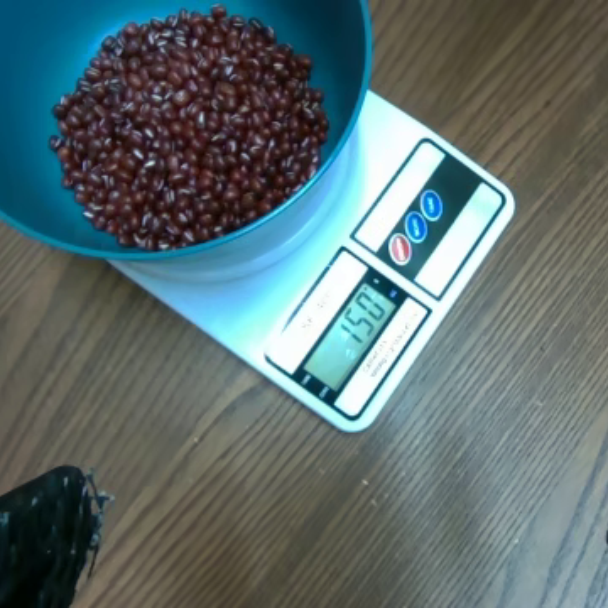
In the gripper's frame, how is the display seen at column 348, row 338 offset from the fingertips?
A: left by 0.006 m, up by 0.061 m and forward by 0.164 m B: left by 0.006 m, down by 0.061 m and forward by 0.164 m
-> B
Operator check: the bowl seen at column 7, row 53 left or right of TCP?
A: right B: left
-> B
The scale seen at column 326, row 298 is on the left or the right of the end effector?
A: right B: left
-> B
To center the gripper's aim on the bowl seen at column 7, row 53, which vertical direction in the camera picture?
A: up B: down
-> A
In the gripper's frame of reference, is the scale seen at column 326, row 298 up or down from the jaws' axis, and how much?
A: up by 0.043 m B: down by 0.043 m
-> B
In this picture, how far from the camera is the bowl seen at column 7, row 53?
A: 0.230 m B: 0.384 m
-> A
